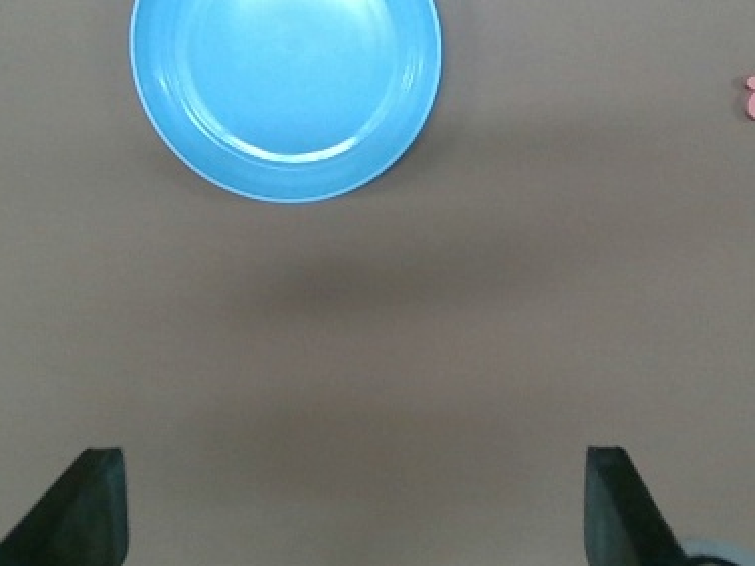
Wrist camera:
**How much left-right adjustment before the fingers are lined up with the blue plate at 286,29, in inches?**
Left: 2.7 inches

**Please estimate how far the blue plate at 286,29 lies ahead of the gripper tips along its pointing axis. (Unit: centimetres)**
36.2 centimetres

